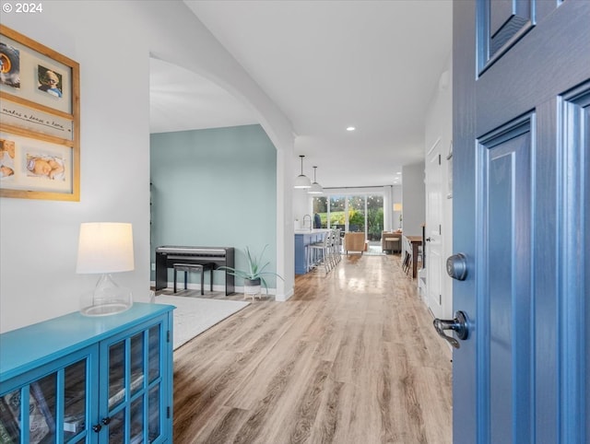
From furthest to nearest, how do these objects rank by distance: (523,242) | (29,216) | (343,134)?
(343,134), (29,216), (523,242)

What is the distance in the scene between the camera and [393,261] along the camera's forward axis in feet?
30.5

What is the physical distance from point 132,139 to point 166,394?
135 centimetres

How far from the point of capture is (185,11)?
7.47ft

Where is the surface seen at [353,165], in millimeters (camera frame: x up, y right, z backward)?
(1574, 1626, -8875)

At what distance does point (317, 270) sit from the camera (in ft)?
24.5

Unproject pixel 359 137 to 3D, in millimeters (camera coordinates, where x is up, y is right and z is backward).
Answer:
(1582, 1219, -5992)

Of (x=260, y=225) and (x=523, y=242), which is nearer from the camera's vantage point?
(x=523, y=242)

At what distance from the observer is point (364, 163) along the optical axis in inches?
340

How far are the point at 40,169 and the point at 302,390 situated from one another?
1.97 metres

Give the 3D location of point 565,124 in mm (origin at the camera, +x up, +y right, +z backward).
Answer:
(133, 370, -437)

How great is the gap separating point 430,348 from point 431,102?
2.92m

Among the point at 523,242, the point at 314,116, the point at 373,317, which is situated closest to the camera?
the point at 523,242

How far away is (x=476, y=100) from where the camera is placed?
2.40ft

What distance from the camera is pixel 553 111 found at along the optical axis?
458mm

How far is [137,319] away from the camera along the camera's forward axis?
136 centimetres

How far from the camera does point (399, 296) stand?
4.96 metres

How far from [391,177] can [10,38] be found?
10955 mm

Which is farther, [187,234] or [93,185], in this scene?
[187,234]

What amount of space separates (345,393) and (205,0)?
2889mm

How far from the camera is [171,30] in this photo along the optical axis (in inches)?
83.0

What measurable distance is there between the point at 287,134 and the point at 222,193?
144 cm

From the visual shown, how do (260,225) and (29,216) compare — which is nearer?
(29,216)
